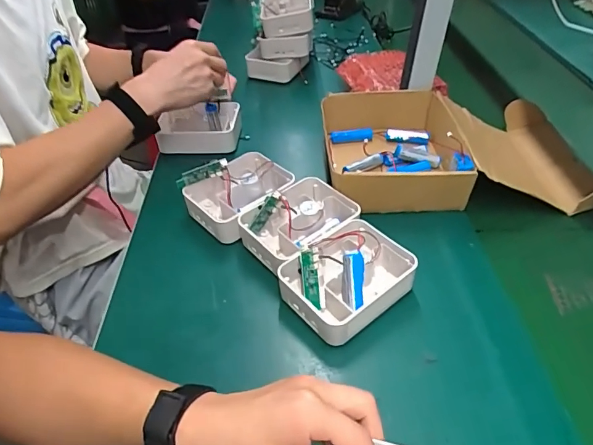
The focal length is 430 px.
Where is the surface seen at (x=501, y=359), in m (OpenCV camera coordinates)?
(0.199, 0.132, 0.422)

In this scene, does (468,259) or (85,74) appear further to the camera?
(85,74)

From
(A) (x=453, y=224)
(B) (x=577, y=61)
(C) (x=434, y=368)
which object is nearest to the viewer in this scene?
(C) (x=434, y=368)

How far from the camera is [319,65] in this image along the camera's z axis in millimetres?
919

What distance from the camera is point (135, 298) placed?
0.500 meters

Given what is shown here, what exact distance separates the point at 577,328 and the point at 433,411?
0.235m

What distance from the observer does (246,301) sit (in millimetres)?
485

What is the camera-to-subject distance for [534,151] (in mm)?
758

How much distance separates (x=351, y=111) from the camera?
70.7 cm

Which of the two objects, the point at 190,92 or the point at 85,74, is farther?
the point at 85,74

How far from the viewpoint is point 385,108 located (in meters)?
0.703

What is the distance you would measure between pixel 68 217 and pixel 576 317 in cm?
72.8

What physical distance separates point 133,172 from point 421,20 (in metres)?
0.624

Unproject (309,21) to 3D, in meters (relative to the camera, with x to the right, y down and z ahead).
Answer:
(0.025, -0.382, 0.828)

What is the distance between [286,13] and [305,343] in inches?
24.58

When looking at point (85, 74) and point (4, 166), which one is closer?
point (4, 166)

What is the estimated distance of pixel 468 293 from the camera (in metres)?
0.478

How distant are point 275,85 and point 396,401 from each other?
0.668 m

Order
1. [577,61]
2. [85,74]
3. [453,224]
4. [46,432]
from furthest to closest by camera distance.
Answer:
1. [577,61]
2. [85,74]
3. [453,224]
4. [46,432]

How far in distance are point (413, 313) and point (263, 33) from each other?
643 millimetres

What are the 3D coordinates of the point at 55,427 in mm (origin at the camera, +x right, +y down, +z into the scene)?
(-191, 162, 344)

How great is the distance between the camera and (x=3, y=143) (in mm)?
492

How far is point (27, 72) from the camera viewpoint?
1.924ft
